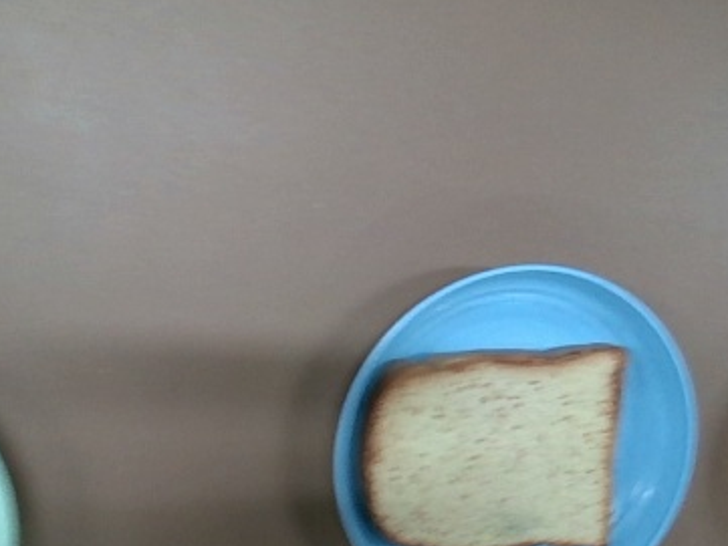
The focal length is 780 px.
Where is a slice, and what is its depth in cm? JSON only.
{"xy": [487, 448], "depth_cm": 40.2}
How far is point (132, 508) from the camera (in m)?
0.401
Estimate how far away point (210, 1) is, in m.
0.360
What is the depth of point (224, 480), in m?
0.408
